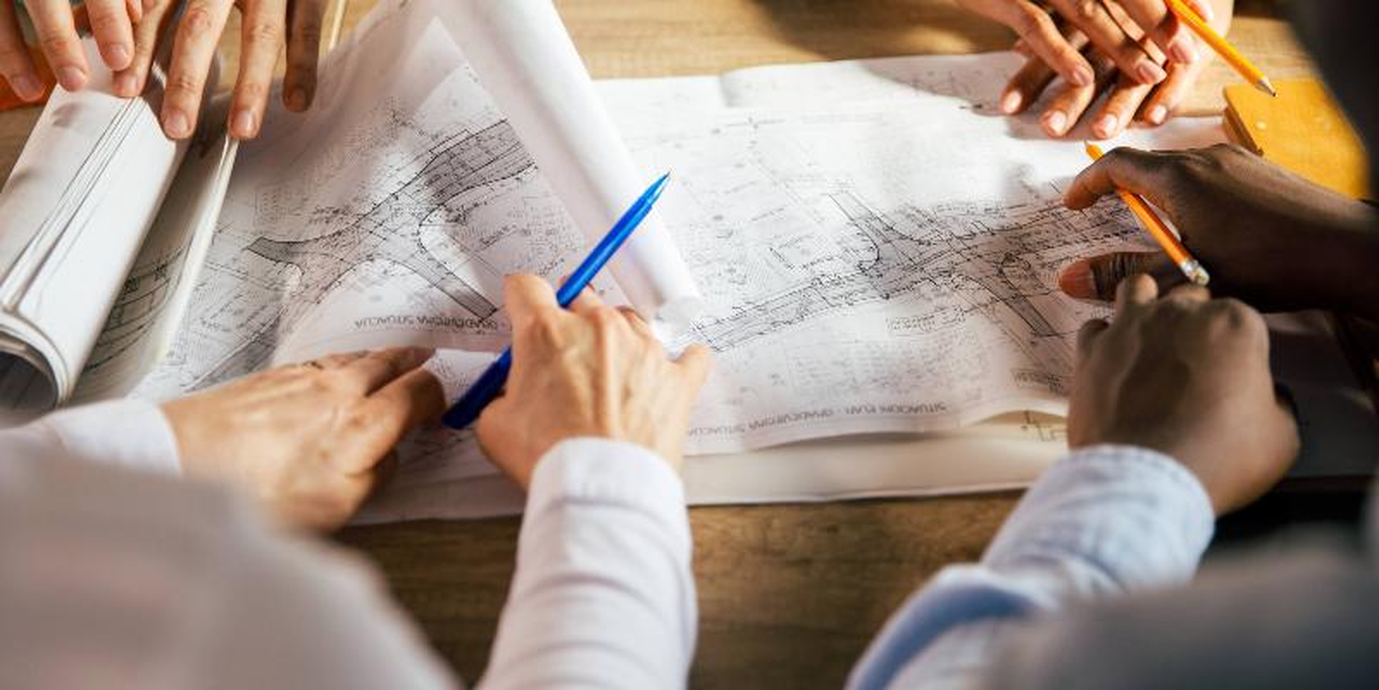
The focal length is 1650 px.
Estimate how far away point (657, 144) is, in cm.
87.4
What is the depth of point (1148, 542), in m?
0.59
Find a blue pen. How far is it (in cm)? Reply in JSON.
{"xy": [564, 299], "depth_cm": 72.9}
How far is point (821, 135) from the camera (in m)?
0.87
